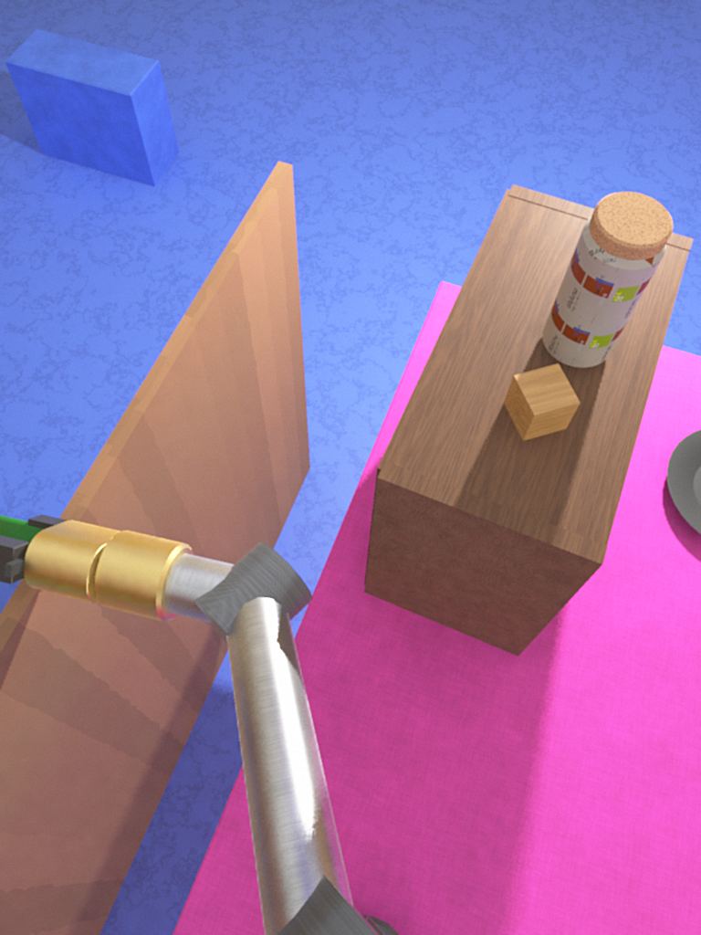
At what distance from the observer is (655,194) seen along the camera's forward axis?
7.256 ft

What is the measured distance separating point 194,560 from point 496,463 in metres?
0.267

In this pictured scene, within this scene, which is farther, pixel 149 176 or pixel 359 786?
pixel 149 176

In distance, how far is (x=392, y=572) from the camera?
741mm

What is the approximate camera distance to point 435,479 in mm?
581

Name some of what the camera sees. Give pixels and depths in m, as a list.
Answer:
- jar (606,277): 0.535 m

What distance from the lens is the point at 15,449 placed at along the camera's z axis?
1.756 meters

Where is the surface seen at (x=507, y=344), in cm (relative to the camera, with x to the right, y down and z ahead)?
(13.9, -10.8, 64.6)

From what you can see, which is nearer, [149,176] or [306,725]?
[306,725]

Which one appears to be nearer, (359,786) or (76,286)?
(359,786)

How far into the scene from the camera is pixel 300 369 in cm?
137.0

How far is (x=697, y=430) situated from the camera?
3.023 ft

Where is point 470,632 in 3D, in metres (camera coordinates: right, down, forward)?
(0.131, 0.180, 0.798)

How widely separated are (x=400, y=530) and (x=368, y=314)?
140.4cm

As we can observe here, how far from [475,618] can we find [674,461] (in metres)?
0.348

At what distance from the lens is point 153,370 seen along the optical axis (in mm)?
823

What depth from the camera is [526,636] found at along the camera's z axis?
0.741 m

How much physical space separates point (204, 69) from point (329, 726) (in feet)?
7.778
